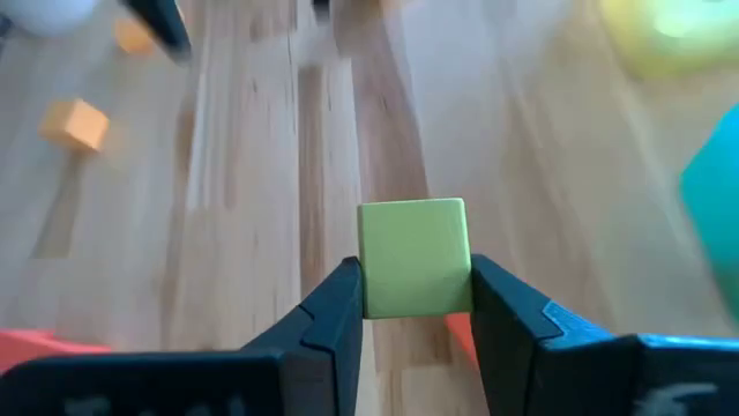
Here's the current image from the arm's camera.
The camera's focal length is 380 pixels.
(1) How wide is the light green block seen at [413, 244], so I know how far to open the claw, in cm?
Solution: It measures about 2.8 cm.
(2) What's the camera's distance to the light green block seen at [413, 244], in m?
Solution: The depth is 0.099 m.
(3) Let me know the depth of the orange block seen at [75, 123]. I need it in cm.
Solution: I'd estimate 29.3 cm.
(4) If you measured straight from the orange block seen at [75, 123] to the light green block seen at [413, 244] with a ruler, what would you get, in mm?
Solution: That's roughly 324 mm.
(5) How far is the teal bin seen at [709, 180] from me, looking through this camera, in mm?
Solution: It's roughly 194 mm from the lens.
